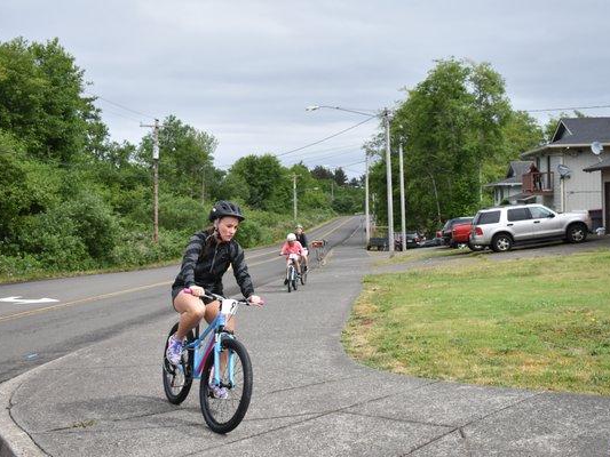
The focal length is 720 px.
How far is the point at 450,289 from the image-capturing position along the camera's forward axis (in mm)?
16629

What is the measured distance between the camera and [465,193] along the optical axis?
63.9 metres

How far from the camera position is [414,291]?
16.9m

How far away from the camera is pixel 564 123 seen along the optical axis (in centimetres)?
4735

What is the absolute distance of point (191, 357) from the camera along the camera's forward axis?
6520 millimetres

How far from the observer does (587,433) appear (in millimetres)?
5112

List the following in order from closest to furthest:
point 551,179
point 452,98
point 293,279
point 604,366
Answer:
1. point 604,366
2. point 293,279
3. point 551,179
4. point 452,98

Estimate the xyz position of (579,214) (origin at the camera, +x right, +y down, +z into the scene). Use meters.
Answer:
(11.41, -0.59, 29.73)

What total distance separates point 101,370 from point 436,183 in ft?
209

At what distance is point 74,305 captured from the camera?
18.0 meters

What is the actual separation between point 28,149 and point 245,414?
177 ft

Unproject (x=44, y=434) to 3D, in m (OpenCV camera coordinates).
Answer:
(-2.12, 1.68, 5.89)

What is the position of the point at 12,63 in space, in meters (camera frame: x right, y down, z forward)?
(-20.87, -11.78, 51.73)

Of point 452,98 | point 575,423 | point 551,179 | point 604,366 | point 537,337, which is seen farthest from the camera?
point 452,98

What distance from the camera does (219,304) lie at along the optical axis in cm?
621

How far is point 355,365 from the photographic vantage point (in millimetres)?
8225

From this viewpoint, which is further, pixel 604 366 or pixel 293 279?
pixel 293 279

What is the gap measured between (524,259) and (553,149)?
2340cm

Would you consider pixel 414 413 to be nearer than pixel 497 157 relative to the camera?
Yes

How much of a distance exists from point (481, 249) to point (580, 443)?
91.7ft

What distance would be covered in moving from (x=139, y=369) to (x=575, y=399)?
16.4 feet

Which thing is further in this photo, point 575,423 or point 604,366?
point 604,366

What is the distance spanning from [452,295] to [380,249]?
42328 millimetres
